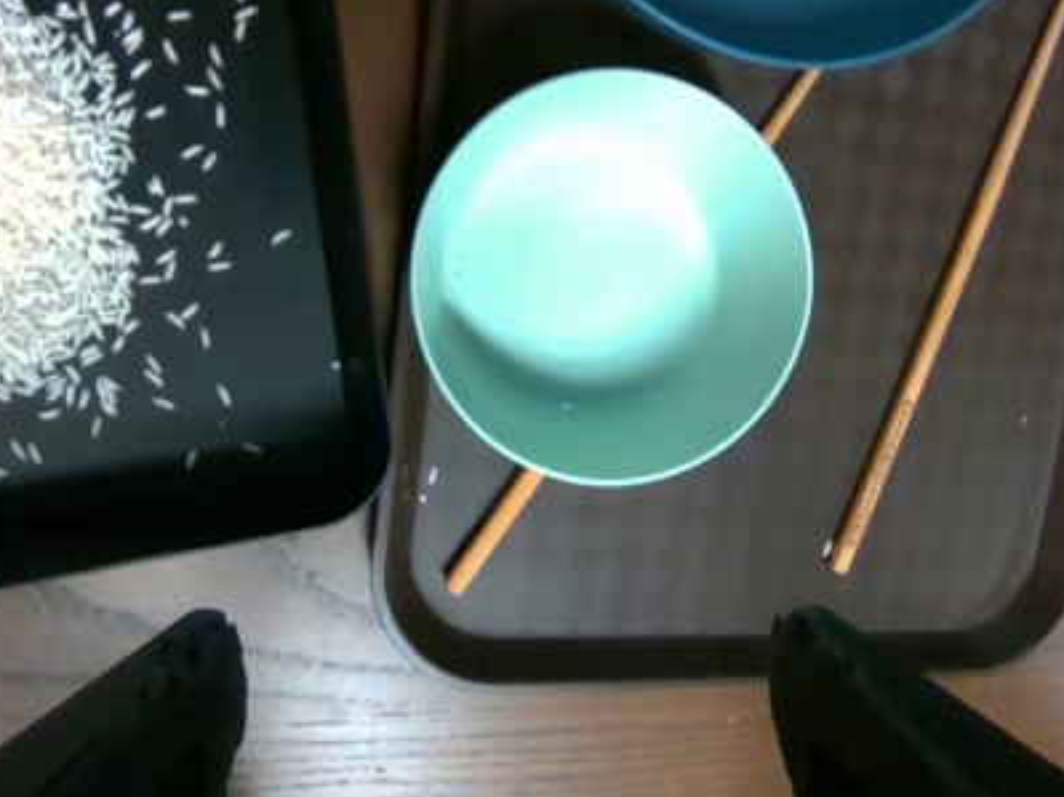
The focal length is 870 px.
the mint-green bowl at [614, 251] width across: 12.0 centimetres
